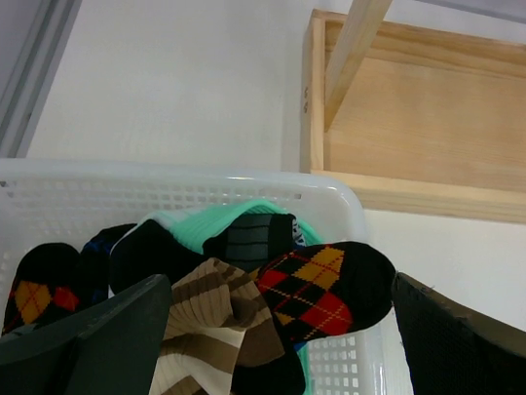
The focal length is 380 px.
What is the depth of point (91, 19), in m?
0.47
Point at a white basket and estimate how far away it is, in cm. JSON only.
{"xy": [18, 204], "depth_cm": 30.0}
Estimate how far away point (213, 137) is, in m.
0.44
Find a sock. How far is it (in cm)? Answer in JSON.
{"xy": [326, 290], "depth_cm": 30.1}
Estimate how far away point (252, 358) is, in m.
0.28
